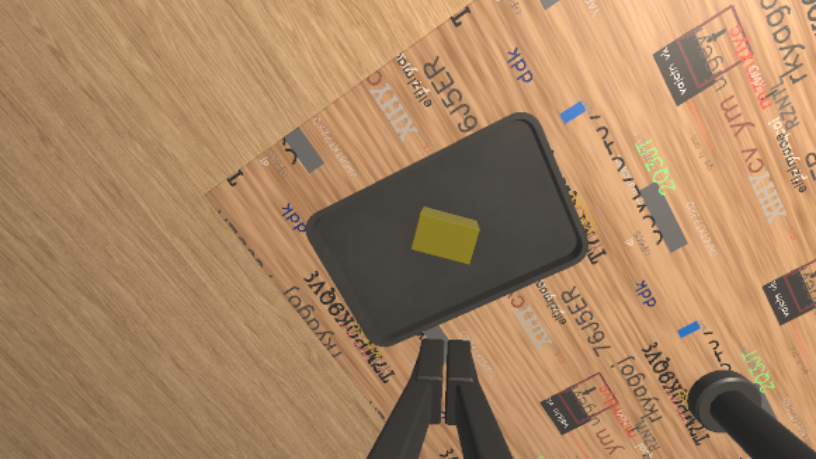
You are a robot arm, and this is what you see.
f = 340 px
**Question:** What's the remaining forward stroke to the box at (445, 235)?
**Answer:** ~10.5 in

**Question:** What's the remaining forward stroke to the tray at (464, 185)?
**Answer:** ~12.7 in

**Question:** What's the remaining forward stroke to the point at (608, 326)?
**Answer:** ~12.6 in

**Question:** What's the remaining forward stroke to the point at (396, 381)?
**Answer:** ~12.5 in

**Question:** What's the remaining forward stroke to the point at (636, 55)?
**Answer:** ~12.9 in

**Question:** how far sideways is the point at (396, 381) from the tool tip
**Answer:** left 3.1 in

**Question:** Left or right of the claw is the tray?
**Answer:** right

